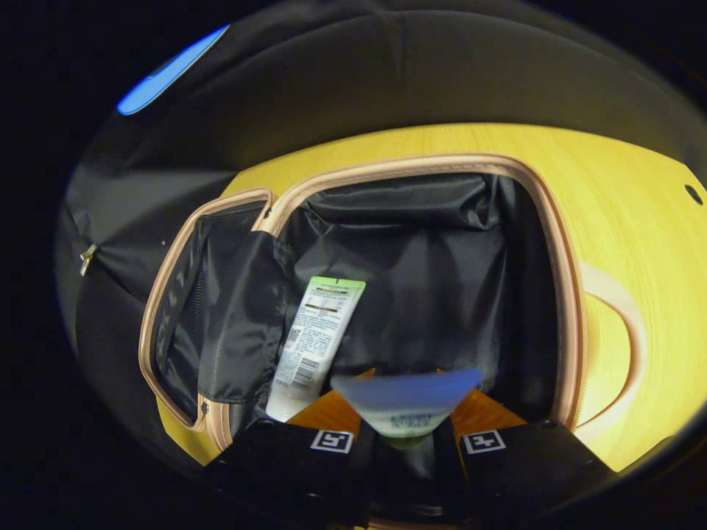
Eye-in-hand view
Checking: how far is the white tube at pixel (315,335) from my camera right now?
178 millimeters
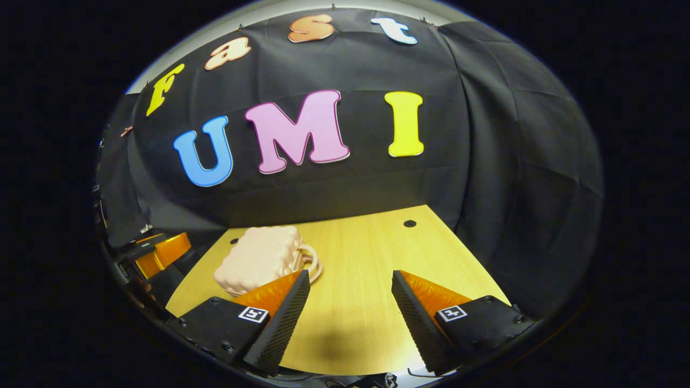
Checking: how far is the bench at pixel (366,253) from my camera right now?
569 millimeters
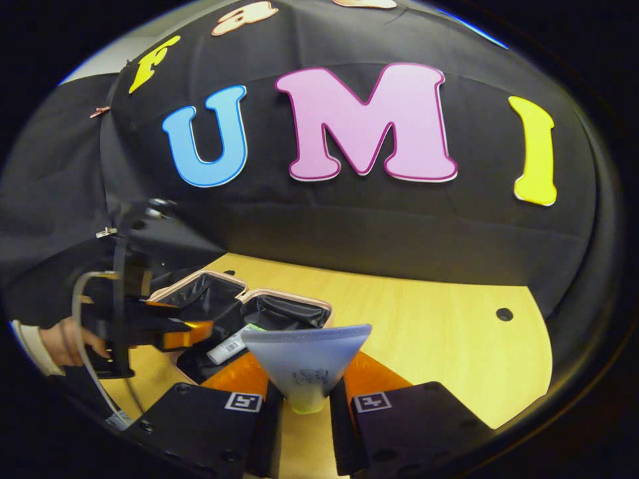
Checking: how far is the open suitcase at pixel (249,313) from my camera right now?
463 millimeters
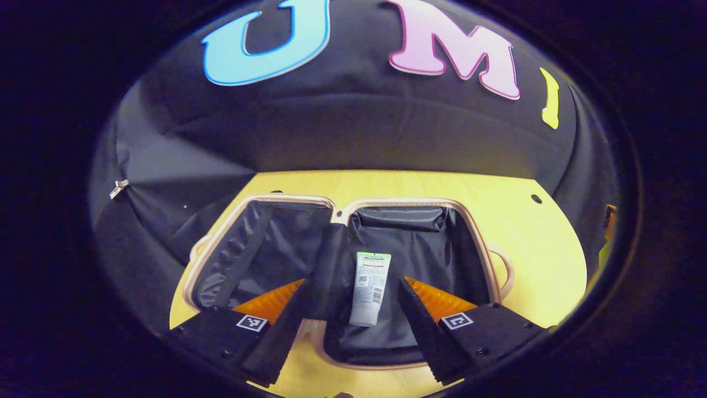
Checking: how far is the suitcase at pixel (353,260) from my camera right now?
275 millimeters
